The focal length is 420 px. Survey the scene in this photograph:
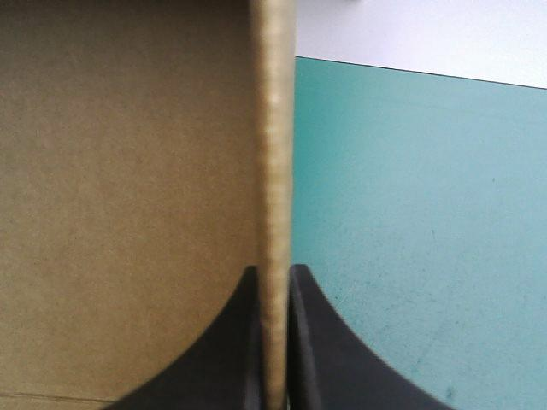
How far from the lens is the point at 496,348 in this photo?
0.361 meters

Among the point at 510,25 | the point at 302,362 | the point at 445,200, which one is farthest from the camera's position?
the point at 510,25

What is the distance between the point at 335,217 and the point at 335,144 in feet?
0.314

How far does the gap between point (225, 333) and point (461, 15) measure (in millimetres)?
567

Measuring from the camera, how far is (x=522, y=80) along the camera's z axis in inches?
19.93

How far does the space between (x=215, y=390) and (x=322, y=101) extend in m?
0.497

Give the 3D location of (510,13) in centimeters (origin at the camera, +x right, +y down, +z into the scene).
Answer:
(29.0, -21.0, 51.8)

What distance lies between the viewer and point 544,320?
1.200 feet

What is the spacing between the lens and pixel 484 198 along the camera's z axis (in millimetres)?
433

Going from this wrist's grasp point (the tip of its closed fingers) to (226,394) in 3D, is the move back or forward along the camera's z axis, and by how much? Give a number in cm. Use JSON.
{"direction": "back", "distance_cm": 6.0}

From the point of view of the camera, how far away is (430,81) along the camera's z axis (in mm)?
523

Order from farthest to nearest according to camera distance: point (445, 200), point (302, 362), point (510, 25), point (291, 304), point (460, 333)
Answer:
point (510, 25), point (445, 200), point (460, 333), point (291, 304), point (302, 362)

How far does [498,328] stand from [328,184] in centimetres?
20.9

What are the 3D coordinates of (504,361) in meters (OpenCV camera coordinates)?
(0.193, 0.147, 0.354)

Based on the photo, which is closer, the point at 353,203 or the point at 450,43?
the point at 353,203

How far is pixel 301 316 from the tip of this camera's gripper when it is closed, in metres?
0.033

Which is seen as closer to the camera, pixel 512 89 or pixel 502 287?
pixel 502 287

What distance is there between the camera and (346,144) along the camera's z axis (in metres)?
0.495

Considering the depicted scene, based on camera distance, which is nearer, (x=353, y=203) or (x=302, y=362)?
(x=302, y=362)

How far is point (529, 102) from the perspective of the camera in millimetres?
485

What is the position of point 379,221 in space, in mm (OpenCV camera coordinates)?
(111, 38, 438)

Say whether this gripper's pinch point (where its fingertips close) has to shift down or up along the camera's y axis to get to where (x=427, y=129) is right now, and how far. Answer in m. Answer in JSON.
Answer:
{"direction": "up", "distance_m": 0.096}

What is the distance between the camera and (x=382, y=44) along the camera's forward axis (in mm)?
558

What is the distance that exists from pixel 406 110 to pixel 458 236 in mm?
167

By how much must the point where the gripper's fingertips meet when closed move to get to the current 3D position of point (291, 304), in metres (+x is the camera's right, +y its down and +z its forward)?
(0.003, -0.005, -0.027)

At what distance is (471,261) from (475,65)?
0.259 metres

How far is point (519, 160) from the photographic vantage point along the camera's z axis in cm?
44.8
